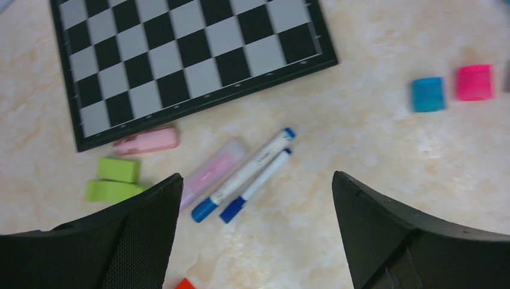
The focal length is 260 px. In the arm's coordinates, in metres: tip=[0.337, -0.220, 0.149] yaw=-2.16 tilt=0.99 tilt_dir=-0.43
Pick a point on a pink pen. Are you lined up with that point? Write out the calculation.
Pink pen: pixel (215, 168)
Going straight down, the gripper lands at: (287, 175)
Gap right in the picture ≈ -0.076 m
Gap up in the picture ≈ 0.007 m
Picture right, in the arm's axes = (cos(yaw), sin(yaw)) = (cos(-2.16), sin(-2.16)) = (-0.556, -0.831)
Picture up, in the arm's axes = (-sin(yaw), cos(yaw)) = (0.831, -0.556)
Move = gap right × picture right + gap up × picture up = -0.076 × (-0.556, -0.831) + 0.007 × (0.831, -0.556) = (0.048, 0.059) m
New position = tip + move = (0.337, -0.220) + (0.048, 0.059) = (0.385, -0.161) m
Distance to move = √(0.048² + 0.059²) = 0.076 m
Lined up (within 0.02 m)? 0.076 ≥ 0.02, so no
